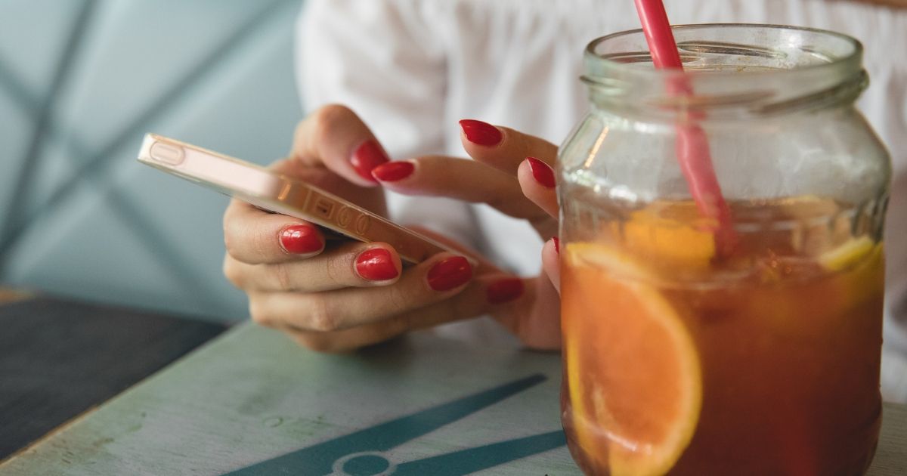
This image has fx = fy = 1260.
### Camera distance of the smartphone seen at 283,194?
It's about 41.6 centimeters away.

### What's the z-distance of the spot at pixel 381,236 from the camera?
47.5 centimeters, roughly.

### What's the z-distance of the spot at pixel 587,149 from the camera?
The spot at pixel 587,149 sits about 40.0 centimeters away.

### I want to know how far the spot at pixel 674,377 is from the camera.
I'd say 38.1 centimeters.

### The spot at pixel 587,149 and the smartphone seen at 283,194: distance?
About 10.1 centimeters.

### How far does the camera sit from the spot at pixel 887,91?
About 59.3 centimeters from the camera.

